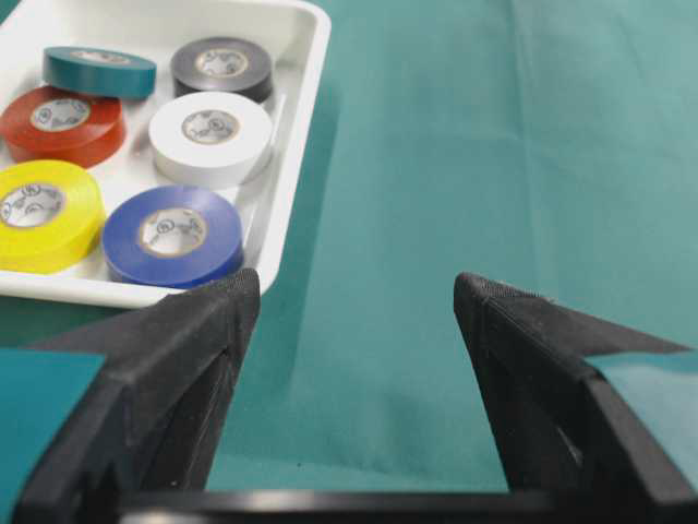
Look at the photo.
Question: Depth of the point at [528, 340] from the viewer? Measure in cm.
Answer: around 11.2 centimetres

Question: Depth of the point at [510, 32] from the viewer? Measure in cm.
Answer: around 58.7 centimetres

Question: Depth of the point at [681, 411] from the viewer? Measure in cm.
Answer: around 8.8 centimetres

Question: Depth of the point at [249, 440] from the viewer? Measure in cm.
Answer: around 32.2 centimetres

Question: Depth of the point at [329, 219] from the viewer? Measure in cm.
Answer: around 42.2 centimetres

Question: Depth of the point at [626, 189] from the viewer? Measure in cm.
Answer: around 45.7 centimetres

